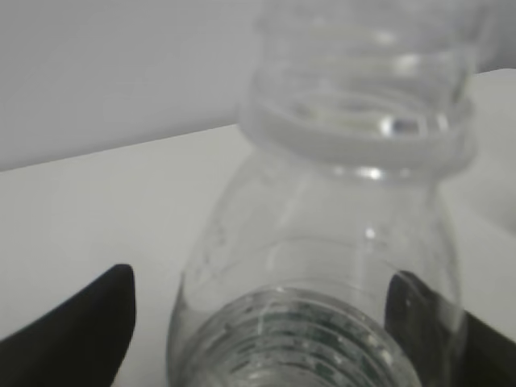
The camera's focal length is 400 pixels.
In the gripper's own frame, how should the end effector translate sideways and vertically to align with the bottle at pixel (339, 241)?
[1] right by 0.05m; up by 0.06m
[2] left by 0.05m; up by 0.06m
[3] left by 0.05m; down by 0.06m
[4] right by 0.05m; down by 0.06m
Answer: [4]
